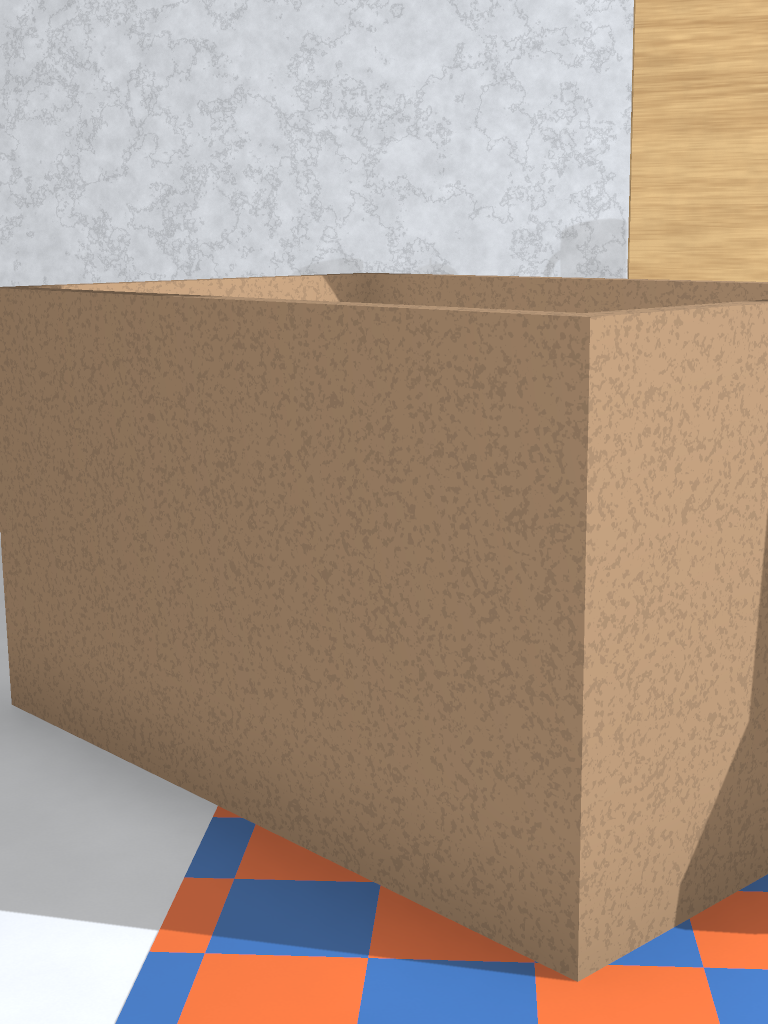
What's the camera's distance to the point at [241, 94] in mm? Reply in plain English.
Answer:
Approximately 3780 mm.
How far into the scene is the point at [8, 116], counting from the camera in mm? Reply in plain English.
Answer:
About 4032 mm.
What is the depth value of the point at [505, 258] in mm? Reply in plain English.
Answer:
3622 mm from the camera.
